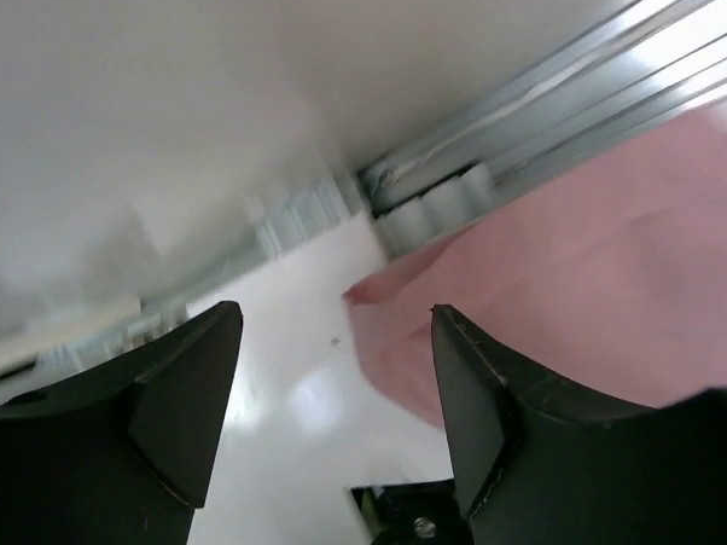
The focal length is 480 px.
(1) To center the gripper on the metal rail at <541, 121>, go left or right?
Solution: right
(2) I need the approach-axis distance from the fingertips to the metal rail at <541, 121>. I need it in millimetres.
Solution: 142 millimetres
